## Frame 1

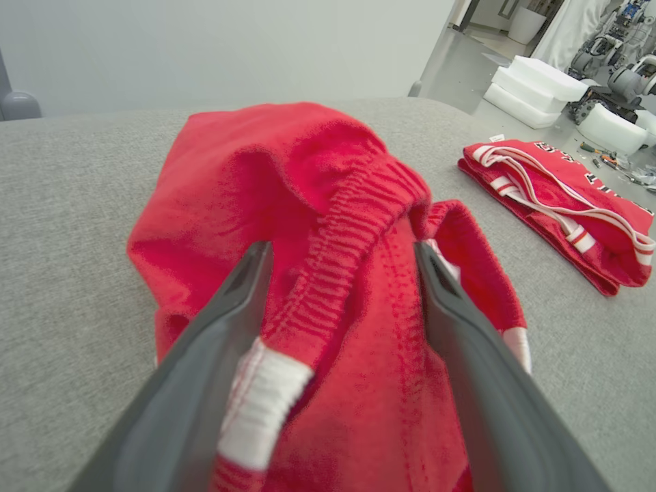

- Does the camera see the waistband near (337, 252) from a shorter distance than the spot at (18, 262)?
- Yes
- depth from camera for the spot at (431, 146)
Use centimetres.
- 35.0 centimetres
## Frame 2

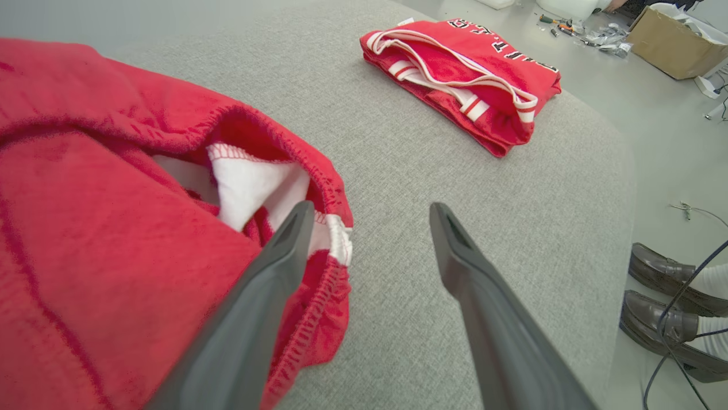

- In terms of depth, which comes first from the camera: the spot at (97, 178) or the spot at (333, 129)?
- The spot at (97, 178)
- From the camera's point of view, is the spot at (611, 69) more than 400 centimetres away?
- No
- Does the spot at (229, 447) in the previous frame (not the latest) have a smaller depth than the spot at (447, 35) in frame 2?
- Yes
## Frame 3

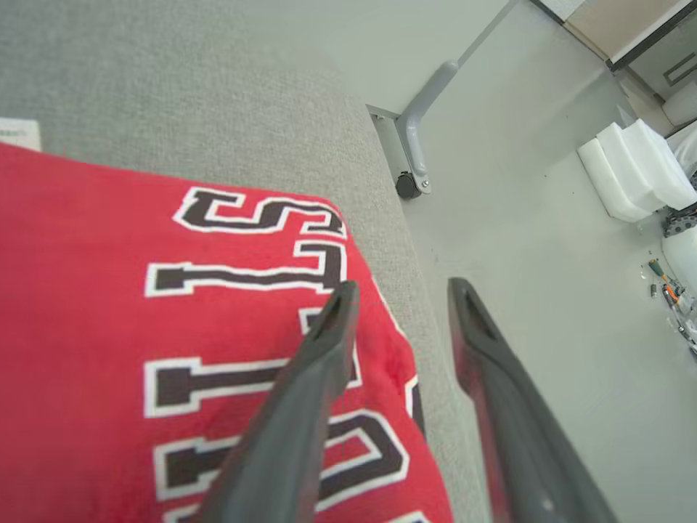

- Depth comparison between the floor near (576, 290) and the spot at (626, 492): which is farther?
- The floor near (576, 290)
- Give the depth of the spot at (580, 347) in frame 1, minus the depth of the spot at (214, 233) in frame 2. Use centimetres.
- 11.8 centimetres
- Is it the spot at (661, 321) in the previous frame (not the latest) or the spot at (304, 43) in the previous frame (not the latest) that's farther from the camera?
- The spot at (661, 321) in the previous frame (not the latest)
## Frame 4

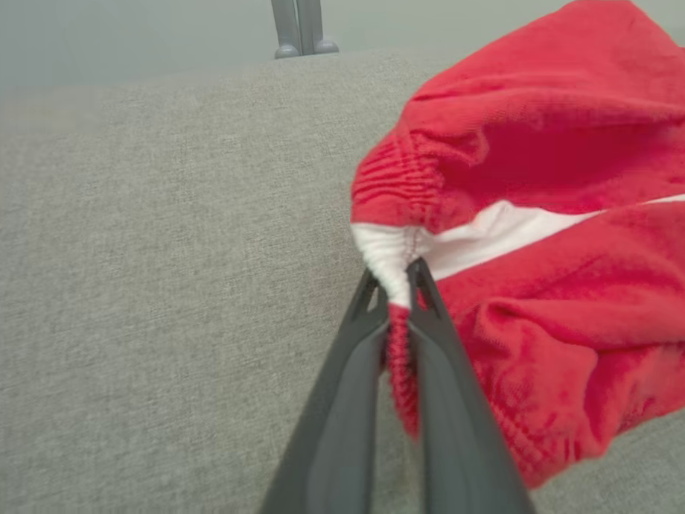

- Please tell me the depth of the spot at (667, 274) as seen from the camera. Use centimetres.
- 10.6 centimetres
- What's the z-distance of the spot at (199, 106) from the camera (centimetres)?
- 26.2 centimetres
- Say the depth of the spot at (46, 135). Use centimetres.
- 24.9 centimetres
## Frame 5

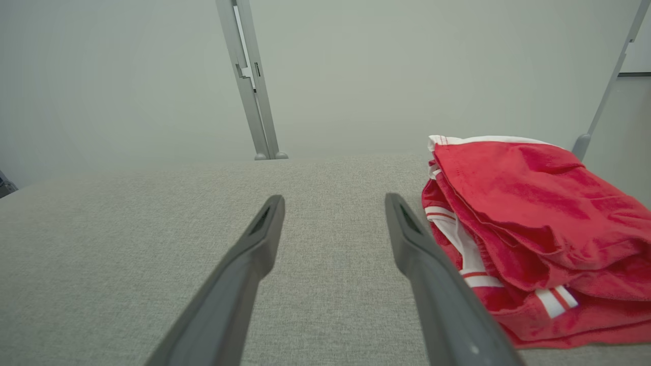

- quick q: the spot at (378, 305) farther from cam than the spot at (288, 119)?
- No
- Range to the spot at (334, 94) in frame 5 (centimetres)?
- 69.7 centimetres
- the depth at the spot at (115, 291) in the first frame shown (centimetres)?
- 14.1 centimetres
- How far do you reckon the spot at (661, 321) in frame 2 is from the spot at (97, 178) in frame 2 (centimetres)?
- 78.8 centimetres
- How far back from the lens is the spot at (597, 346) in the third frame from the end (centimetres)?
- 102.4 centimetres
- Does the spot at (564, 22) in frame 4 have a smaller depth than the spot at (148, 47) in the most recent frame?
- Yes
